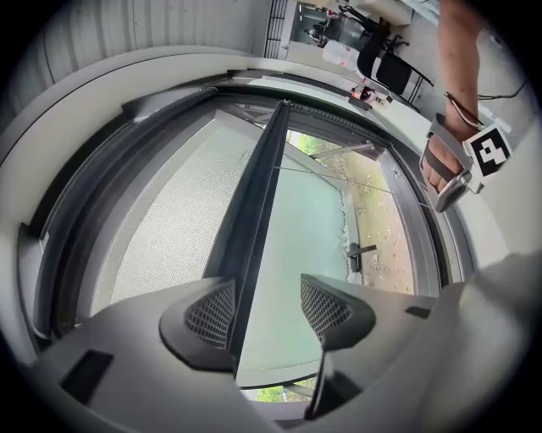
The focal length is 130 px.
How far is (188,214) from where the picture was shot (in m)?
0.275

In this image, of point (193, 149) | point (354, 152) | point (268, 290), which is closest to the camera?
point (268, 290)

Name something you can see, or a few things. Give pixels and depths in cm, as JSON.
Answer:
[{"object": "covering", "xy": [161, 221], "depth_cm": 23.9}]

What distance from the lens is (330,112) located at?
38.6cm

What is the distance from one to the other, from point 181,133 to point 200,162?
10.7 cm

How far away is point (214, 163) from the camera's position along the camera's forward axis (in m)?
0.365

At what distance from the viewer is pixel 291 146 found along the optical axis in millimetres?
529

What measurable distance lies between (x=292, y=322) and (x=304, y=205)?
38.6 cm

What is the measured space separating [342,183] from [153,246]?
31.79 inches

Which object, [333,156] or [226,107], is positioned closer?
[226,107]

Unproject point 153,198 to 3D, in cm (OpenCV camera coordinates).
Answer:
(-27.6, -4.1, 24.4)

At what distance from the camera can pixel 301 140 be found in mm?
524

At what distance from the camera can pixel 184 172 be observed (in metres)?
0.305

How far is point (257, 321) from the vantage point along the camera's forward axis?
25.0 cm

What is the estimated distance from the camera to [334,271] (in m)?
0.416

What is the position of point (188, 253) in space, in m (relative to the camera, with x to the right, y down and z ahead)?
(-0.174, 0.083, 0.245)

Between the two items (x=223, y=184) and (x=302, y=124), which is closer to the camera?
(x=223, y=184)

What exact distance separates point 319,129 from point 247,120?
0.302m
